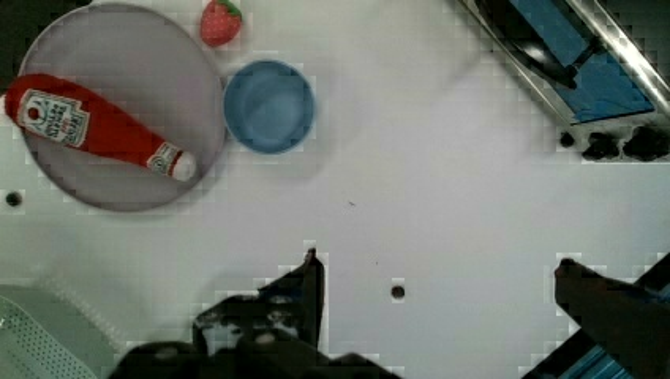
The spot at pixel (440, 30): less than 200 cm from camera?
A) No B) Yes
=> B)
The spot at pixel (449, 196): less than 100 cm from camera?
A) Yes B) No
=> A)
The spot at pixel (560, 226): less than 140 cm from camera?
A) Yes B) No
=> A)
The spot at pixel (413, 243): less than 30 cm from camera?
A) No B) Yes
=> A)
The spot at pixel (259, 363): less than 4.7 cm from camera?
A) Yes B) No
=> B)
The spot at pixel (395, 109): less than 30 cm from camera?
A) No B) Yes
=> A)
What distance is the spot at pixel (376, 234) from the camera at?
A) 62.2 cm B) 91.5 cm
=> A)
